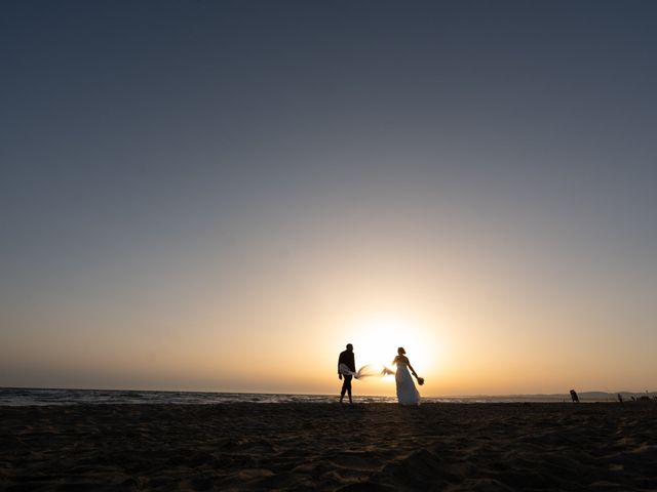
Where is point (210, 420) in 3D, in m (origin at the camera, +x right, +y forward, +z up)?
(-2.79, 9.21, -4.16)

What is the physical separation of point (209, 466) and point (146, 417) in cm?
635

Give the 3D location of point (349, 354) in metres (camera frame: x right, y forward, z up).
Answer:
(0.85, 15.66, -4.37)

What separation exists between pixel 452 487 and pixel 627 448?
115 inches

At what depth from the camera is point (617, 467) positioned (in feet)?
12.4

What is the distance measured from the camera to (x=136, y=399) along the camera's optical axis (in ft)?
88.4

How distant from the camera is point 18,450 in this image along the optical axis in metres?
5.23

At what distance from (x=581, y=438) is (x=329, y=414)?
7076 mm

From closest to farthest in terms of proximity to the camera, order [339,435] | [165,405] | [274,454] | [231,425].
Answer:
[274,454] → [339,435] → [231,425] → [165,405]

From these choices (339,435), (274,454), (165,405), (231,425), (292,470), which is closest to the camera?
(292,470)

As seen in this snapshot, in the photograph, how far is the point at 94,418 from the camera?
8.89m

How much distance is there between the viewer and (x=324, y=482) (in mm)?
3434

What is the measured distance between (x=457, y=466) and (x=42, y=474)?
4197mm

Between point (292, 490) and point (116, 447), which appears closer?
point (292, 490)

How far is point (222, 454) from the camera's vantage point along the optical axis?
4820mm

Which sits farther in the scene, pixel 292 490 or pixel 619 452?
pixel 619 452

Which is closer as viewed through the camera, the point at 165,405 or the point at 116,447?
the point at 116,447

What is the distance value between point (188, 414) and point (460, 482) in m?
9.07

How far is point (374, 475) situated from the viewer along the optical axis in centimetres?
353

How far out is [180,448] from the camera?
5305mm

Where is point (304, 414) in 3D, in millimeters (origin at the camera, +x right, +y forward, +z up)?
(-701, 11266, -4904)

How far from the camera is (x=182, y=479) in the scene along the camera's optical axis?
12.2 ft

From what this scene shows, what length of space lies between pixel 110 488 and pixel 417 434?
14.8ft
